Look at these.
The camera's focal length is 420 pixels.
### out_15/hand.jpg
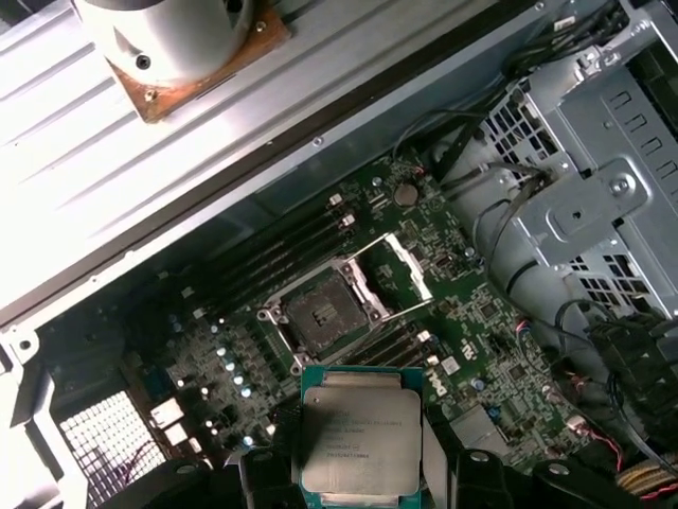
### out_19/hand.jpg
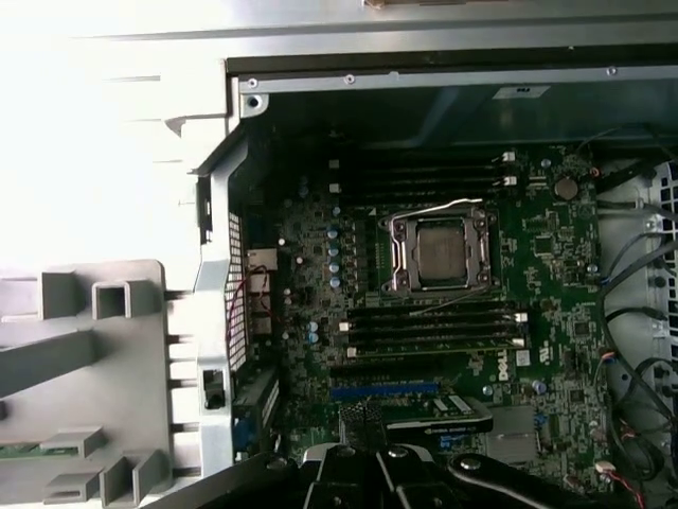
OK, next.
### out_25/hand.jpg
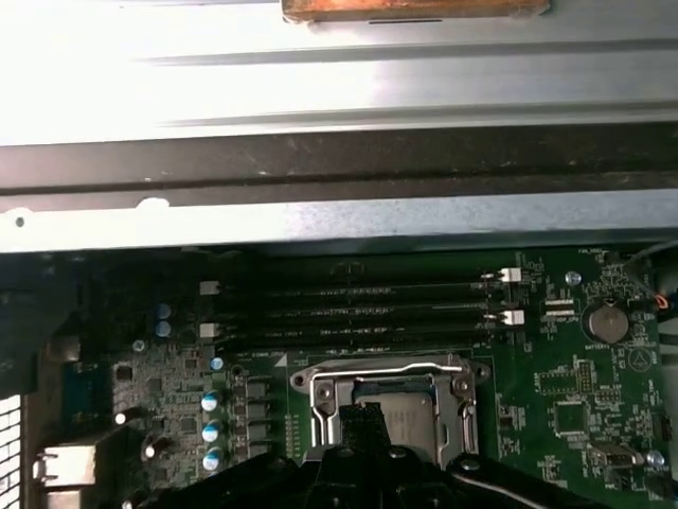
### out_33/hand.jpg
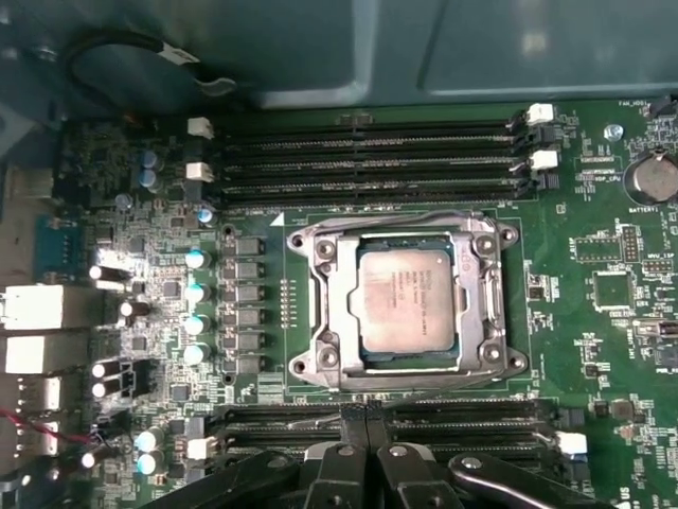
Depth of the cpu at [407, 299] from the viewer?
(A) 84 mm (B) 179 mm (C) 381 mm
B
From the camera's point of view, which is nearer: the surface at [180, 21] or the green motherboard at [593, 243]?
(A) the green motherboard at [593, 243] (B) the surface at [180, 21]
B
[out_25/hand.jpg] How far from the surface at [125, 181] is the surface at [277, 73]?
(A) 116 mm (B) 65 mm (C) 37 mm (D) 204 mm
D
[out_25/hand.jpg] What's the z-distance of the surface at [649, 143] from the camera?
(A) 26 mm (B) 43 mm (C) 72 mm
C
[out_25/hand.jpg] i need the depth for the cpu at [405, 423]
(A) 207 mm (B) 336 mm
A
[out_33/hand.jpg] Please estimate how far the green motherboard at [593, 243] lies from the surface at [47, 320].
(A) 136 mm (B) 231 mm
B
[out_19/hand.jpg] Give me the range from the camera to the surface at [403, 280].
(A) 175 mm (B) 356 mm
B
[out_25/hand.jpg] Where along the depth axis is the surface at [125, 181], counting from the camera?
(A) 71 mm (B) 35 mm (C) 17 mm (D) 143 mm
A
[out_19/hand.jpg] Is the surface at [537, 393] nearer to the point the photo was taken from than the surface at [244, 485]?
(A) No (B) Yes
A
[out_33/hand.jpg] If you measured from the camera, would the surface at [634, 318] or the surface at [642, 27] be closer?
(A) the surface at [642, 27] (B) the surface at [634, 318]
A
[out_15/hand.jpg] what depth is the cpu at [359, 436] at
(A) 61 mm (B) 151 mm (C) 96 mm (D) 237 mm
B
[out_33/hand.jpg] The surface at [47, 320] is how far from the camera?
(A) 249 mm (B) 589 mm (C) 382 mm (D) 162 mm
D
